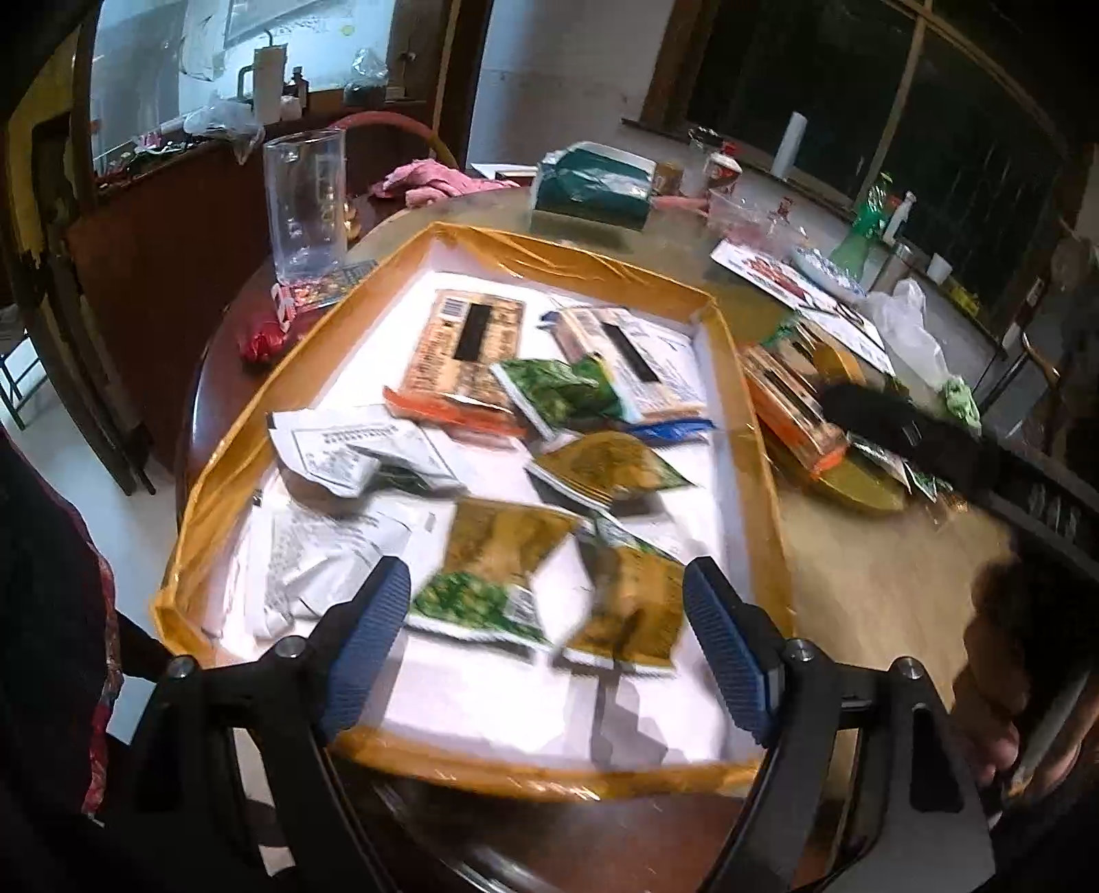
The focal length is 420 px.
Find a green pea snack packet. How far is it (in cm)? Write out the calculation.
Location: (560, 392)
Opposite edges: (514, 403), (607, 378)
Size in the image = √((607 - 514)² + (403 - 378)²) = 96 px
Real size ≈ 4.8 cm
Depth = focal length · real size / size in the image = 420 · 4.8 / 96 = 21.0 cm
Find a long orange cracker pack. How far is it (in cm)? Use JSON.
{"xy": [464, 358], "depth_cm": 21.2}
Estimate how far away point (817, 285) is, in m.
0.564
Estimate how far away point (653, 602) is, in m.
0.143
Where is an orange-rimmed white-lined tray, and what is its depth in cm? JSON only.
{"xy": [749, 440], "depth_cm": 20.0}
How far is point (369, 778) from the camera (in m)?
0.118
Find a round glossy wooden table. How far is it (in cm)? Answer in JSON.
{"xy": [873, 571], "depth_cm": 24.5}
